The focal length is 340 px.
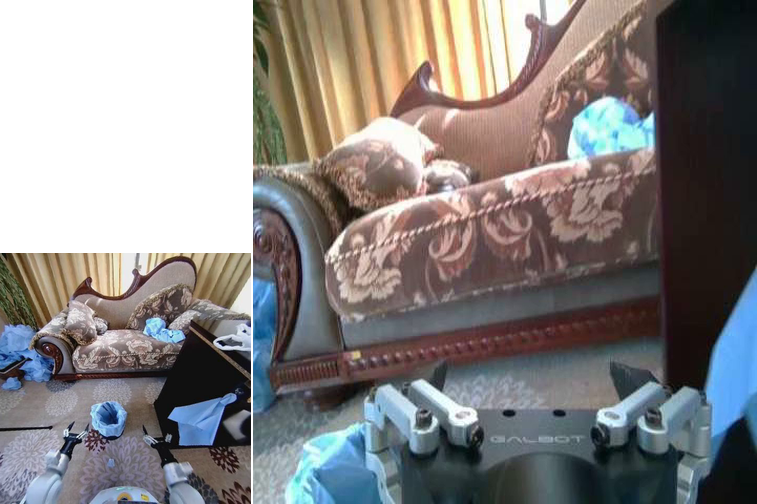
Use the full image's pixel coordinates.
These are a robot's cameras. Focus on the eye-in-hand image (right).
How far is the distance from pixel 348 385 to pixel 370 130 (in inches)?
27.23

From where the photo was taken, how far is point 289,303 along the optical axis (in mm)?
1055

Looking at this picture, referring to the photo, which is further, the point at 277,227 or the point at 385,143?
the point at 385,143

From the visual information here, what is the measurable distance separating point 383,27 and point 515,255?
6.400 feet

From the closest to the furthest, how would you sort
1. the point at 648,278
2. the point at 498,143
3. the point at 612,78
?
the point at 648,278, the point at 612,78, the point at 498,143

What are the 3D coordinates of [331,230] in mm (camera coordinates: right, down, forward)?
(-535, -50, 1054)

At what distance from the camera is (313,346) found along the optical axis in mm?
1085

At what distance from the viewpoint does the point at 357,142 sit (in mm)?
1143

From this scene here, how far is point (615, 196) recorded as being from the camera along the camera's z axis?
87.4cm

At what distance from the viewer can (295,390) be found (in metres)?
1.095

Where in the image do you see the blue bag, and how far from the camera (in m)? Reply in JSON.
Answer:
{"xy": [332, 473], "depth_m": 0.513}

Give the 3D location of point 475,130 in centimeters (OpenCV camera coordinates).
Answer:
(-15.1, -45.7, 172.6)

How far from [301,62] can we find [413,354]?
2.087 m

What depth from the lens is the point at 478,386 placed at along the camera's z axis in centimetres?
109.8

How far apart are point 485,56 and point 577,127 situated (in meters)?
1.235

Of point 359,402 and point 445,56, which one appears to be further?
point 445,56

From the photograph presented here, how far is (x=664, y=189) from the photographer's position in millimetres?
562

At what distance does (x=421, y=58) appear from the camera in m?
2.285
